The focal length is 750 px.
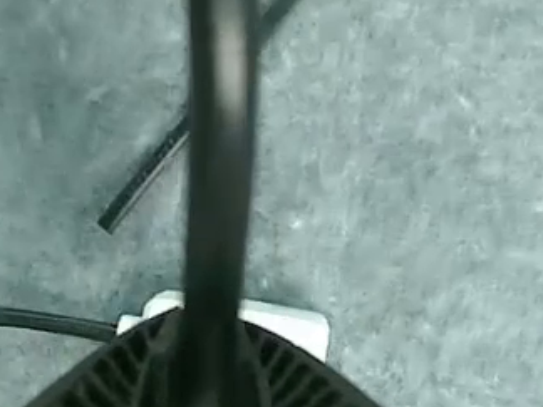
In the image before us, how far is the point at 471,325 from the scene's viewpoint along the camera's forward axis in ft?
0.68

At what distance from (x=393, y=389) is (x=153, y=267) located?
0.07 meters

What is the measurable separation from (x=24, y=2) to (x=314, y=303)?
117 millimetres

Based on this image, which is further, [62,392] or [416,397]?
[416,397]

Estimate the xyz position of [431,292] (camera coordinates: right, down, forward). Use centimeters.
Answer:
(4.4, 2.4, 20.7)

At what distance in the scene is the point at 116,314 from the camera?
0.21 m

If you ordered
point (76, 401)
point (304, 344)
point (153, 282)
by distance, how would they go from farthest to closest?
point (153, 282)
point (304, 344)
point (76, 401)

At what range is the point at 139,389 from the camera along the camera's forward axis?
4.19 inches

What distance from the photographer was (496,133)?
0.670ft

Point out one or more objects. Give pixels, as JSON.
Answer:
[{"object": "black cord", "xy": [215, 32]}, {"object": "outlet socket", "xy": [287, 332]}]

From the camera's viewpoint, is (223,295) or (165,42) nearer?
(223,295)

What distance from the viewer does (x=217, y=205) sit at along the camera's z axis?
0.10 m

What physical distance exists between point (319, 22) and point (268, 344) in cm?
11.4

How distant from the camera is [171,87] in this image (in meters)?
0.21

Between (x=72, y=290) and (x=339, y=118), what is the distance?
0.293ft

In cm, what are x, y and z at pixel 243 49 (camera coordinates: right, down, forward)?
(-0.3, -1.8, 9.0)

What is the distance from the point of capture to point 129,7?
21.0 cm

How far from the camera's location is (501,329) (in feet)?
0.68
